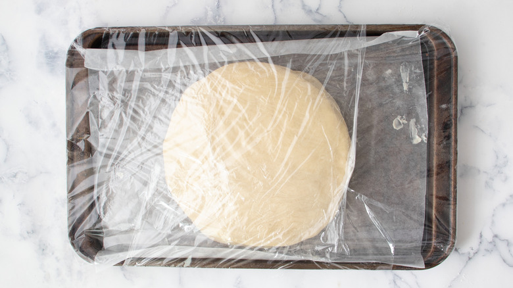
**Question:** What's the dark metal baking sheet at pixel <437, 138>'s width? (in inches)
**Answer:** 10.8 inches

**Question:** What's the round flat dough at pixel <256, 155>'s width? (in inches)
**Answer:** 7.9 inches

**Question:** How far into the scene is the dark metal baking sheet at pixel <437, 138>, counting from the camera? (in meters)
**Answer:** 0.488 meters

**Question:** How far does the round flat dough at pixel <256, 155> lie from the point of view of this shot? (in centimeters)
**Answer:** 44.5 centimeters

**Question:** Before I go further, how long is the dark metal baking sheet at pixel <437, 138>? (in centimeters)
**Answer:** 43.9 centimeters

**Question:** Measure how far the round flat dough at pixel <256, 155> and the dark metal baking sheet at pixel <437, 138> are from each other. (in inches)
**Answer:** 8.3 inches

